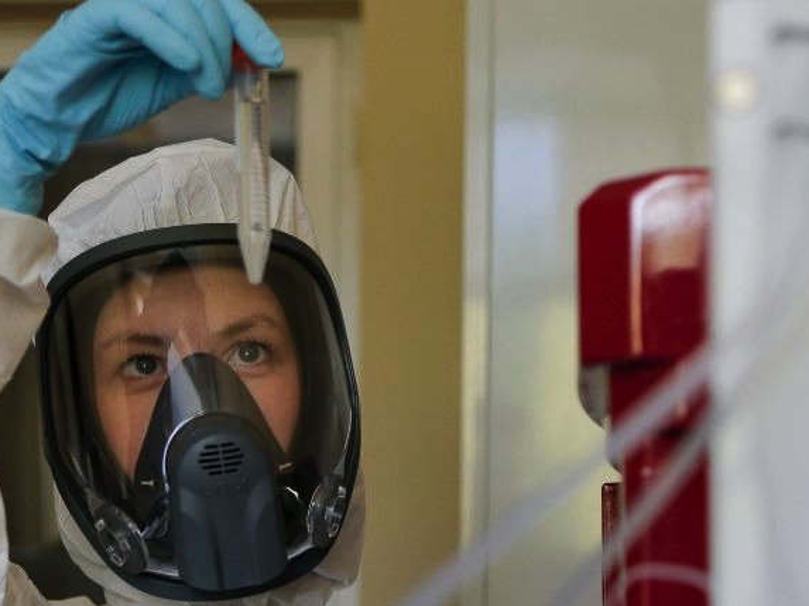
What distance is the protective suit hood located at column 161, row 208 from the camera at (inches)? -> 55.5in
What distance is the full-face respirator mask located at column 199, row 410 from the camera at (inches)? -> 49.8in
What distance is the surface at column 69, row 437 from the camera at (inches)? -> 52.5in
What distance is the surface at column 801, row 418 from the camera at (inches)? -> 29.9in
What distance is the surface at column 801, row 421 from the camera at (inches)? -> 29.9in
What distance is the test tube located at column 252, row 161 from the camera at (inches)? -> 43.5in
